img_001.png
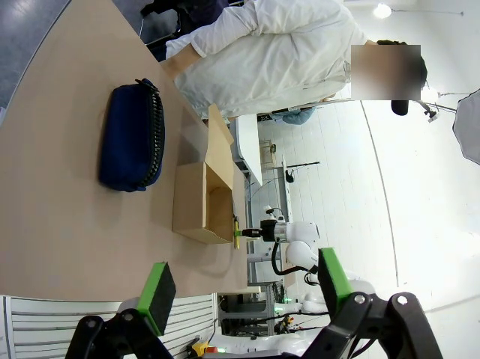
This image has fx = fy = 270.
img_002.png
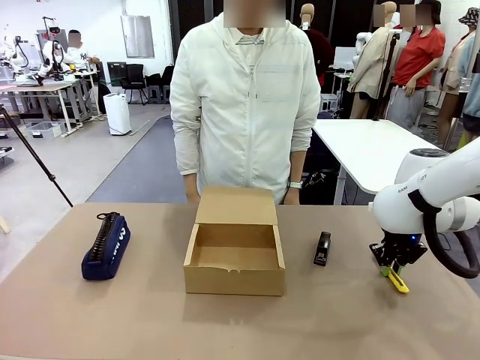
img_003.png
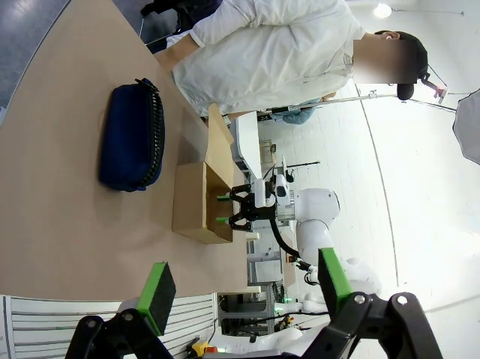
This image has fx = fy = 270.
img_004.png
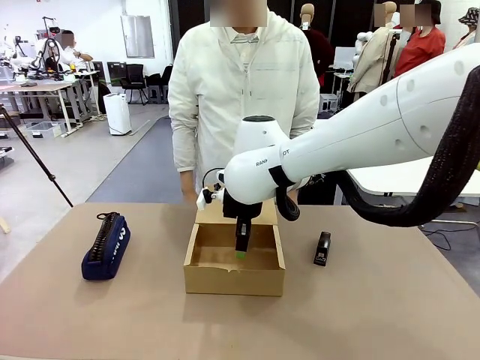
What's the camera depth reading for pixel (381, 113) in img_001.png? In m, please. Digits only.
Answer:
4.26
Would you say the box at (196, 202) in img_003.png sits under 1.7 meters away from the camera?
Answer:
Yes
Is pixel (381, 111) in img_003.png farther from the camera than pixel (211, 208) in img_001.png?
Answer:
Yes
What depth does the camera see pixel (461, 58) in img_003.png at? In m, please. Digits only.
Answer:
3.48
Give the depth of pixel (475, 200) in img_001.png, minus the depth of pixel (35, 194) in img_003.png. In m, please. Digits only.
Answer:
2.98
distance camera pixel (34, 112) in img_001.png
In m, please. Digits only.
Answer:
0.30
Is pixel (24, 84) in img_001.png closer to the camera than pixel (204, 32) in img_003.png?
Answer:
Yes
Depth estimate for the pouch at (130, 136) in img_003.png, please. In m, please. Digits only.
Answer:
0.47
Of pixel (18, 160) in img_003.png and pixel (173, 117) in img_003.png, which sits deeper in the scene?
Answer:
pixel (173, 117) in img_003.png
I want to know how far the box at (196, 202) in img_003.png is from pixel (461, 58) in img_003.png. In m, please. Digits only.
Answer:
5.63
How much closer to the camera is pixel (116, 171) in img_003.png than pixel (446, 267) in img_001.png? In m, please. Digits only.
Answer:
2.78
